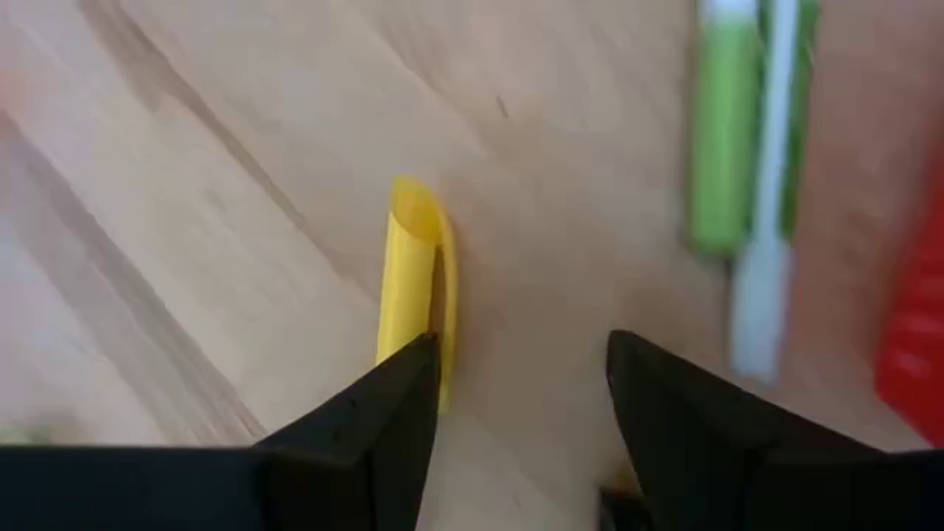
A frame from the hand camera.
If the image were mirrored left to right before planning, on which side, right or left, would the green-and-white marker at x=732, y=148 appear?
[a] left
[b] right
a
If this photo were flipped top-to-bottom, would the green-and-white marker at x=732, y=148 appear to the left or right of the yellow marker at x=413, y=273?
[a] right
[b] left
a
